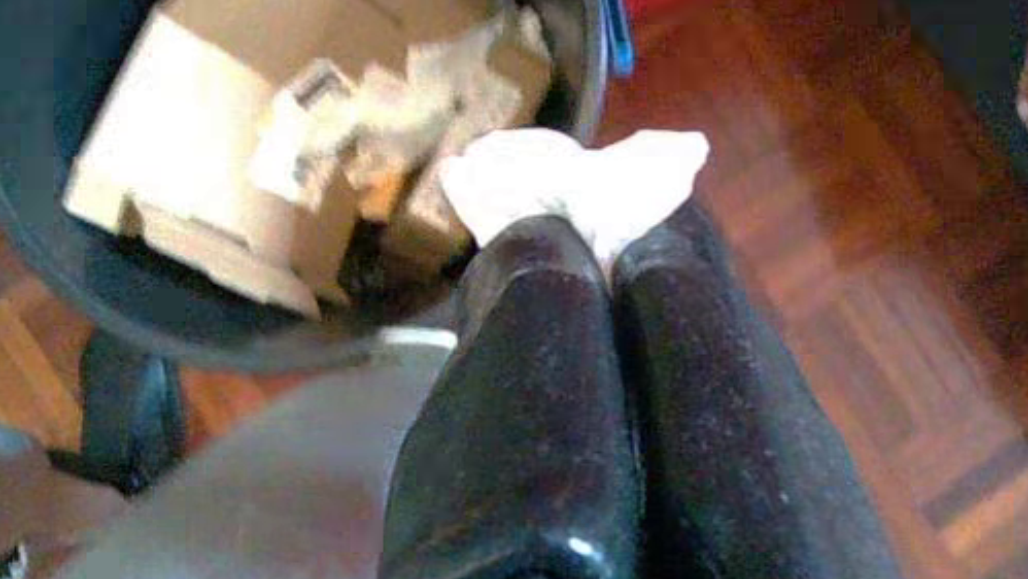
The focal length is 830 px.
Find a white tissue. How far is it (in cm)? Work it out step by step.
Location: (614, 190)
Edges: (447, 197), (680, 203)
Size in pixels = √((680 - 447)² + (203 - 197)²) = 233 px
Physical size ≈ 2.6 cm
Distance = focal length × physical size / size in pixels = 830 × 2.6 / 233 = 9.3 cm
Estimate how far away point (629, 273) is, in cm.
7.8
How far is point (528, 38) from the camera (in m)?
0.48
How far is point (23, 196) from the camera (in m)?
0.40
